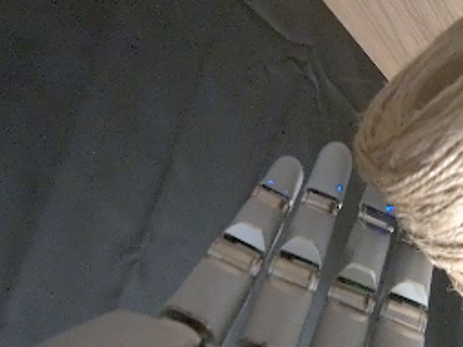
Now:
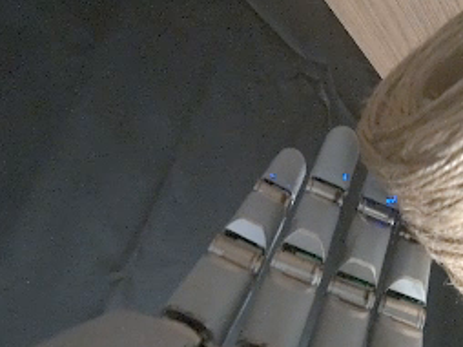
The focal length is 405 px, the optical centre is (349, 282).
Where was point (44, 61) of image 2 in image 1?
[54, 63]
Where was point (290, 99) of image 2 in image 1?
[280, 83]
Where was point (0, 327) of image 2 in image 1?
[34, 308]
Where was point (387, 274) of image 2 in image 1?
moved
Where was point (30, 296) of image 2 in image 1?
[57, 279]
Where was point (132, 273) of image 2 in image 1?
[145, 253]
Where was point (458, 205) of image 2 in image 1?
moved
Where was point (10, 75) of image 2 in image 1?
[24, 78]
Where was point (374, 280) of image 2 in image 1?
moved
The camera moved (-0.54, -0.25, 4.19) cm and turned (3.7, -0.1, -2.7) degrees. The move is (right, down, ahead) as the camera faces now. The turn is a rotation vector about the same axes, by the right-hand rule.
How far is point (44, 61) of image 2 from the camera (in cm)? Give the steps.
Same point in image 1: (54, 63)
Lens distortion: small, but non-square pixels can throw off triangulation
Estimated depth ~ 33.0 cm
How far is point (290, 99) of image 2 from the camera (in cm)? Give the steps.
Same point in image 1: (280, 83)
Lens distortion: small, but non-square pixels can throw off triangulation
Estimated depth ~ 45.1 cm
